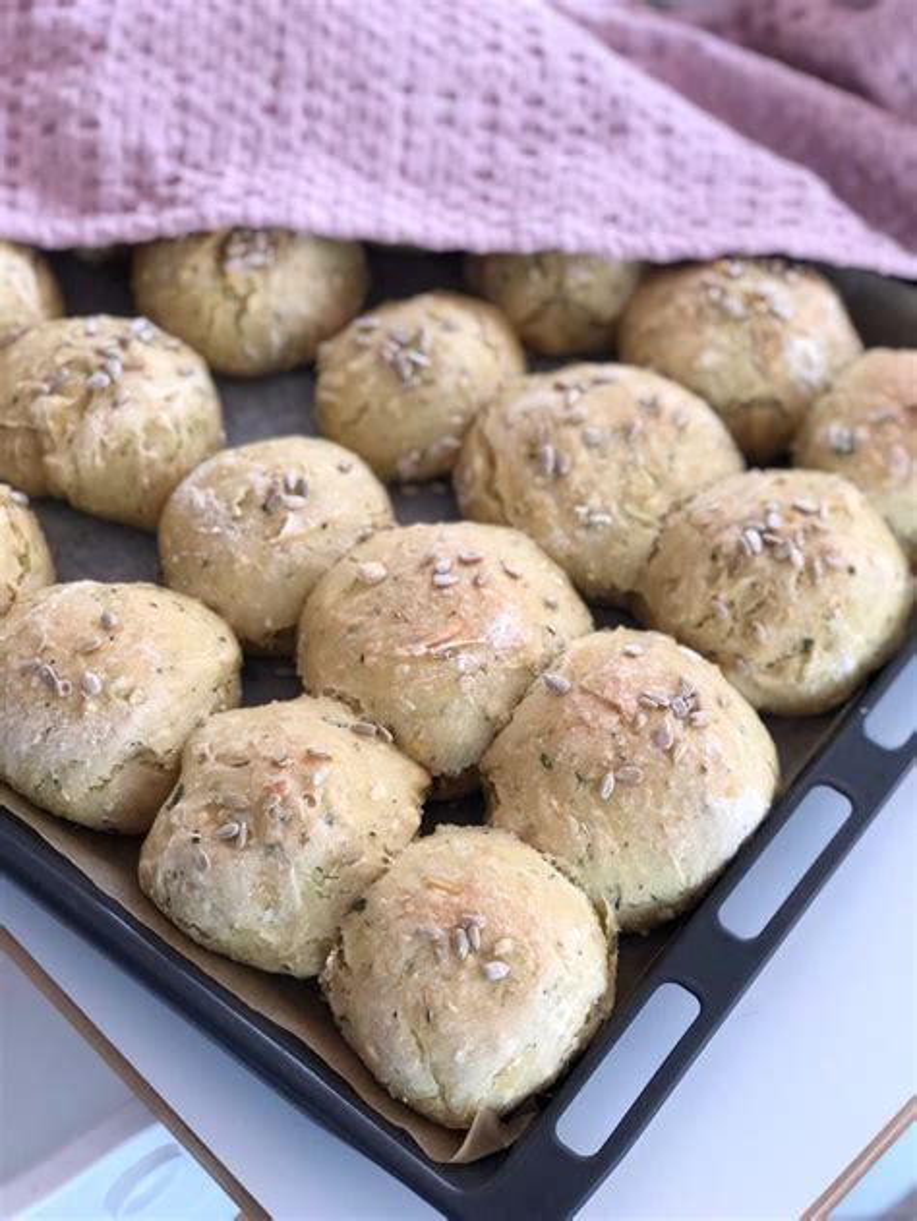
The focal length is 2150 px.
depth at the spot at (637, 693) (cm)	57.1
the baked bun with seeds at (633, 771) depth value (cm)	55.7
camera range to the spot at (6, 186) (cm)	68.5
the spot at (505, 902) camera range (cm)	52.9
depth reading for the spot at (612, 894) (cm)	55.4
